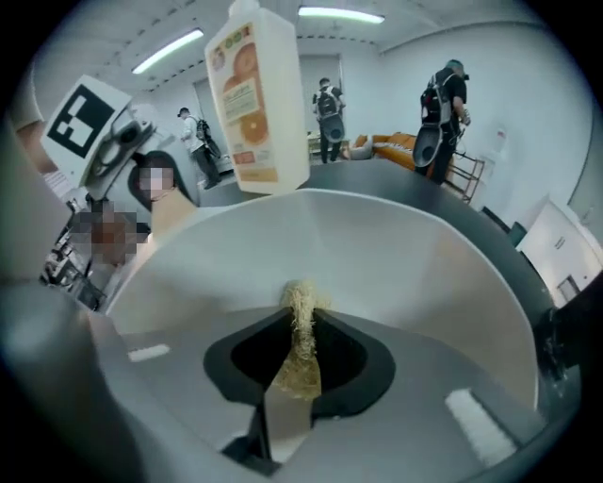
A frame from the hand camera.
foreground pick, the spot at pixel (353, 159) vs the spot at pixel (249, 215):
the spot at pixel (249, 215)
foreground pick, the spot at pixel (381, 247) vs the spot at pixel (393, 196):
the spot at pixel (381, 247)
the spot at pixel (229, 224) z distance from camera:
11.8 centimetres
distance from camera to the spot at pixel (182, 210):
11.5 centimetres
measured depth of the spot at pixel (261, 220):
12.5 centimetres
